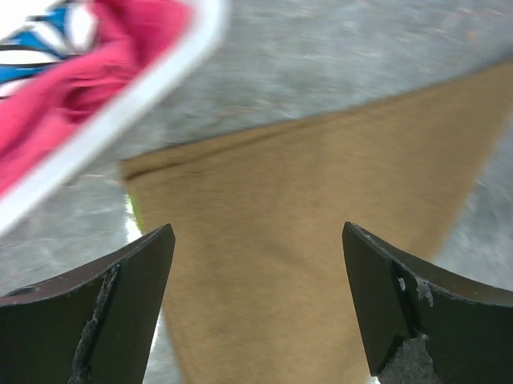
Query: Along the gripper's forward direction, how far do the fingertips have left to the brown cloth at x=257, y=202, in inches? A rough figure will do. Reply in plain English.
Result: 4 in along the approach axis.
